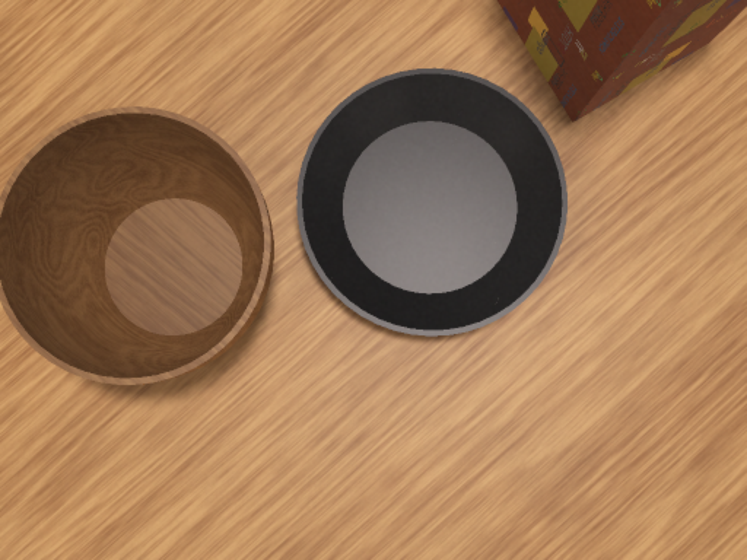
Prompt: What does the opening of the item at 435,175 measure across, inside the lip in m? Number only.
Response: 0.096

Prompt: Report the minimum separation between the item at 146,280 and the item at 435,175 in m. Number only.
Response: 0.014

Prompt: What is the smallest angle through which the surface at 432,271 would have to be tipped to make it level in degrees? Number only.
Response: 0

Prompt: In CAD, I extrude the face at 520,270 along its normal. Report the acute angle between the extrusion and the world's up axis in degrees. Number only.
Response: 43

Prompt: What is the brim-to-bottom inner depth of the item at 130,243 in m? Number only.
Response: 0.066

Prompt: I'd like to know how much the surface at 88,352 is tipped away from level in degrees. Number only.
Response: 80

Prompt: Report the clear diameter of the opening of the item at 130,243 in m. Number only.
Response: 0.084

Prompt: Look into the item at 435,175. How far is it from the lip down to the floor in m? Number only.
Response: 0.014

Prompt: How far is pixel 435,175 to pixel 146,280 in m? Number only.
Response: 0.118

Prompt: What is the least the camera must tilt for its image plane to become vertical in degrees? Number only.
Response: 85

